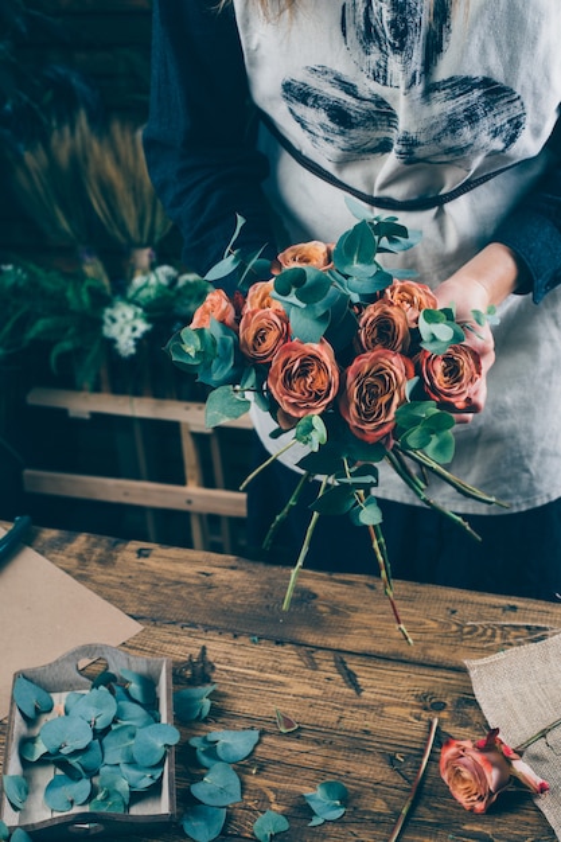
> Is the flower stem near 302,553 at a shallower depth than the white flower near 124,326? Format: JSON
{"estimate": true}
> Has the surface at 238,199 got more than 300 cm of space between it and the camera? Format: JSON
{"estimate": false}
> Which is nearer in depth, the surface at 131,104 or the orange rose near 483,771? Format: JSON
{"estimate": "orange rose near 483,771"}
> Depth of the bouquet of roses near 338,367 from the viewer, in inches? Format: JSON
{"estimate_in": 49.5}
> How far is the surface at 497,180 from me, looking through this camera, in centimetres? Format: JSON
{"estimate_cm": 153.2}
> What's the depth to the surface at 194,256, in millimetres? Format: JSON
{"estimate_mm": 1597}
